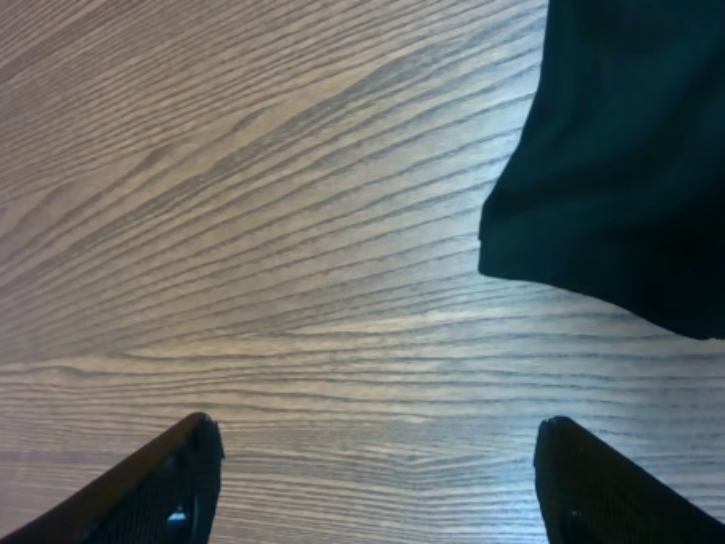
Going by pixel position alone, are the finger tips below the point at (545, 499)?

No.

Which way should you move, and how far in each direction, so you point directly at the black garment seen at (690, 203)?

11.6 centimetres to the right and 0.7 centimetres up to line up with the black garment.

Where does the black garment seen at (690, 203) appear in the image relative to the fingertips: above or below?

In the image, the black garment seen at (690, 203) is above the fingertips.

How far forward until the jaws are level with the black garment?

11.2 centimetres in the pointing direction.

